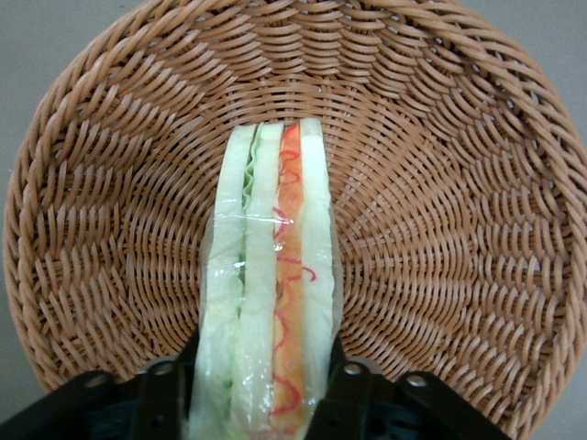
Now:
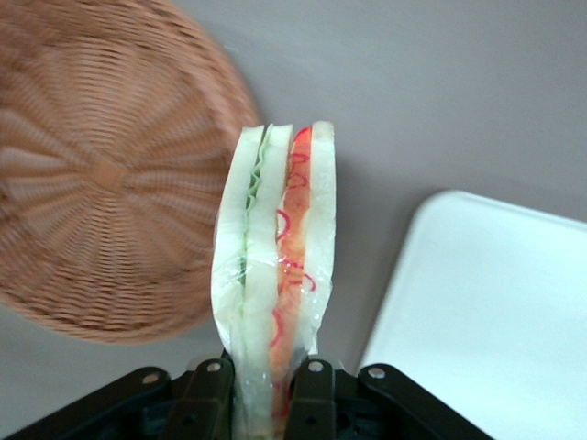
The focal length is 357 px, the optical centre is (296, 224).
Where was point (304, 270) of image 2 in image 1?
moved
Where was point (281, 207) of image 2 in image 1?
moved
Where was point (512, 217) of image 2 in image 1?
out of view
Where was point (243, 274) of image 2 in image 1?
moved
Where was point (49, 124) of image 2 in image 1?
hidden
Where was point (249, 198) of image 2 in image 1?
moved
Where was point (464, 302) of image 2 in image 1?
out of view
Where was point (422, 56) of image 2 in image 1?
out of view
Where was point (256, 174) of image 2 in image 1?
moved
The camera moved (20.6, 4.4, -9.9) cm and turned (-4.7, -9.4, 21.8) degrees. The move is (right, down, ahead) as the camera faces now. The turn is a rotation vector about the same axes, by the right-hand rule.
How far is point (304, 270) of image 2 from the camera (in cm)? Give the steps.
Match in image 1: it moved, so can't triangulate
Depth ≈ 13.9 cm
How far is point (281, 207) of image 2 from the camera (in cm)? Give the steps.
Match in image 1: it moved, so can't triangulate
Depth ≈ 15.0 cm
